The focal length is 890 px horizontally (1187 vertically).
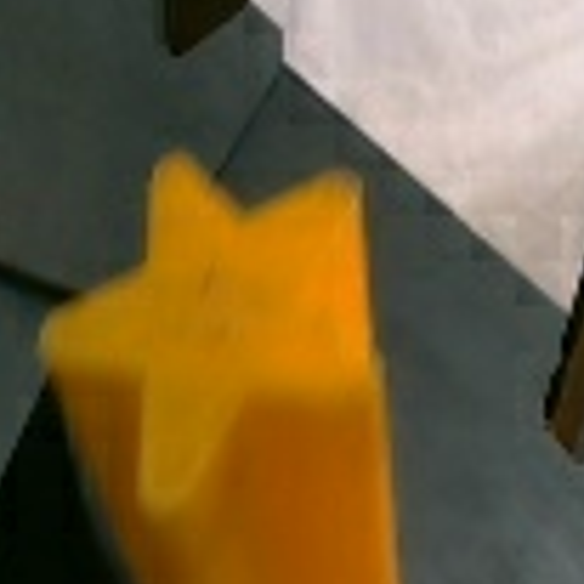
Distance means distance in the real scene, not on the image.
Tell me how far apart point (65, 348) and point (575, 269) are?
0.51m

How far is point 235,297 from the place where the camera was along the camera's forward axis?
0.14 metres

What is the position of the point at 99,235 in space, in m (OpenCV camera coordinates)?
(-0.106, -0.023, 0.495)

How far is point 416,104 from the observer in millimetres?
724

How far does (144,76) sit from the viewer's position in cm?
53.8

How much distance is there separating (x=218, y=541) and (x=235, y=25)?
516 mm

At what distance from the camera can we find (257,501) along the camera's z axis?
13.5 cm

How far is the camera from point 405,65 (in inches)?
29.27

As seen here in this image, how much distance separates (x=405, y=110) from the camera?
2.392ft

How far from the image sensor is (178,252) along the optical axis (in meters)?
0.14

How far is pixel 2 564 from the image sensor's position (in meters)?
0.20

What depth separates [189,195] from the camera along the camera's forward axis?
0.495 ft

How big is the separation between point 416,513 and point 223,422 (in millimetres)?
319

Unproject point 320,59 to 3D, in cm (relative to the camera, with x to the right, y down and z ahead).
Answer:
(2.6, -15.2, 78.8)

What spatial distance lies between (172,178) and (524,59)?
0.58 m

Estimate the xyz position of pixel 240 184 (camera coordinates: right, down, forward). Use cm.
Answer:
(-3.3, -5.2, 58.5)

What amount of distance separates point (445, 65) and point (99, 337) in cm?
62.2

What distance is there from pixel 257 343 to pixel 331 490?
0.83 inches
